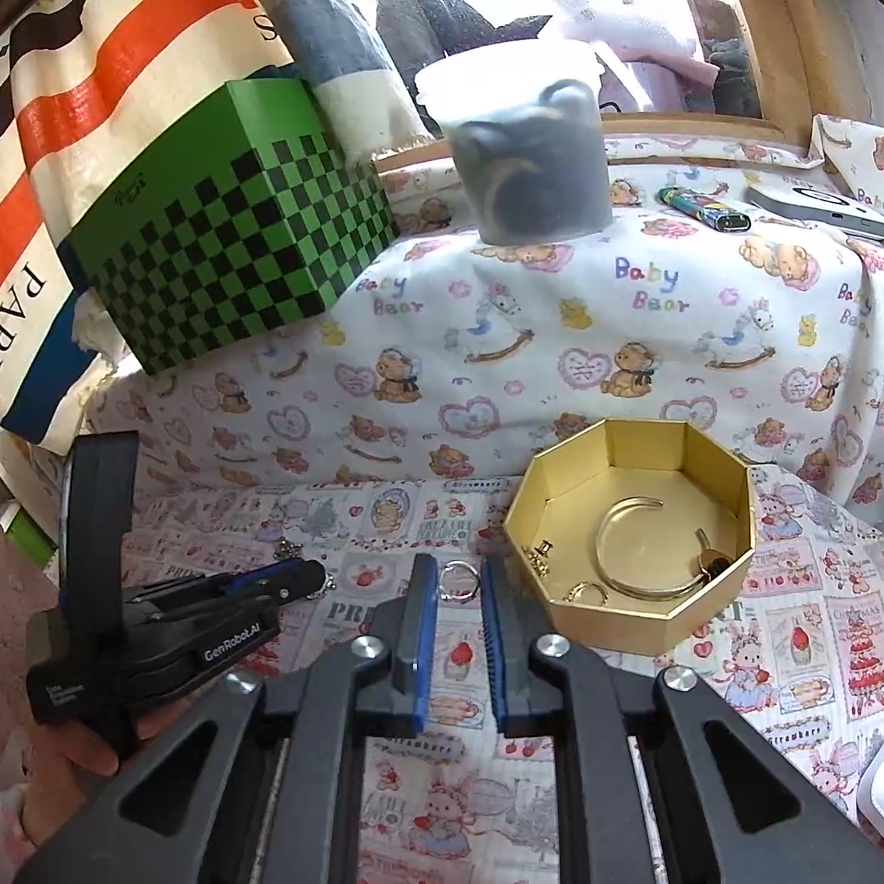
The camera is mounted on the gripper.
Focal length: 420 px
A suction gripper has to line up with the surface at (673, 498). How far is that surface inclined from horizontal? 4°.
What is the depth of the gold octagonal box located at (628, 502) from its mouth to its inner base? 0.038 meters.
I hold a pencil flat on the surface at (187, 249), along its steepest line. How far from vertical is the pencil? 4°.
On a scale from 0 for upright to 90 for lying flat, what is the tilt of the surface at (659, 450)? 0°.
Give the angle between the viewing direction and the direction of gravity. 53°.
